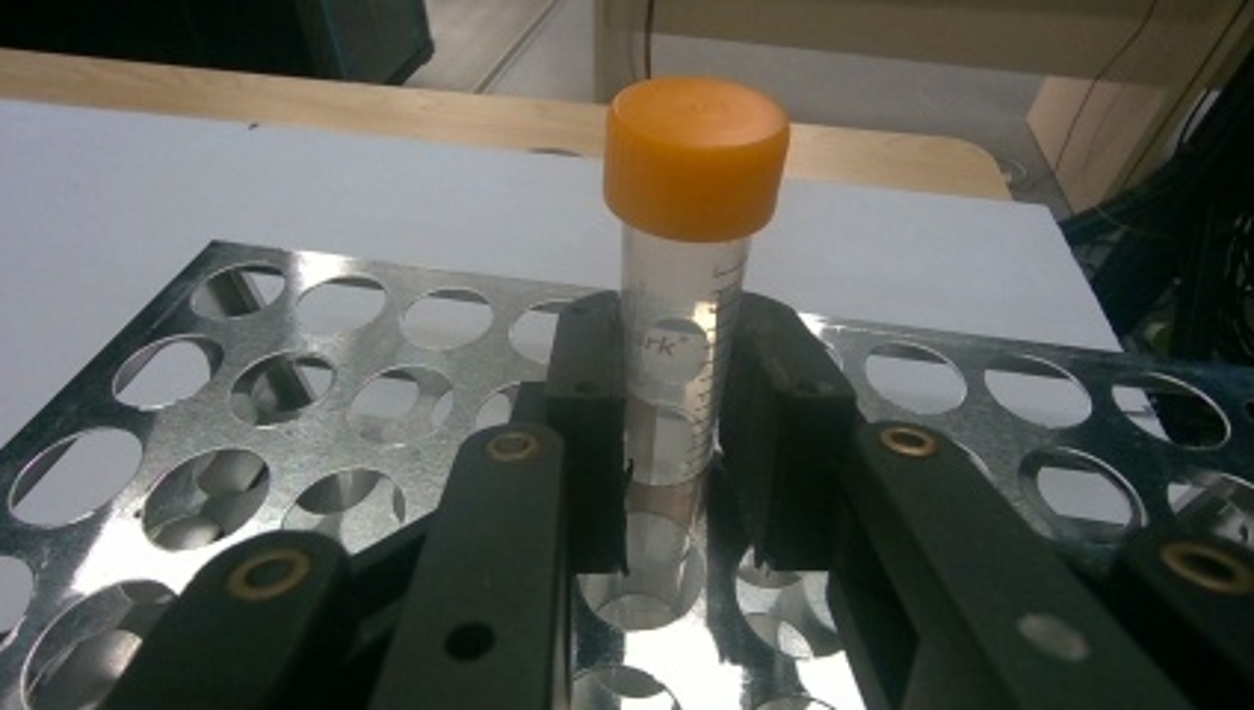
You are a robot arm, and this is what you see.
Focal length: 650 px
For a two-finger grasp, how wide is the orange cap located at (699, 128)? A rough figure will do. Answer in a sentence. The true width of the orange cap located at (699, 128) is 2 cm.
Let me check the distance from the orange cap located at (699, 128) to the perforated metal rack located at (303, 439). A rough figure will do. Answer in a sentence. The orange cap located at (699, 128) and the perforated metal rack located at (303, 439) sit about 9 cm from each other.
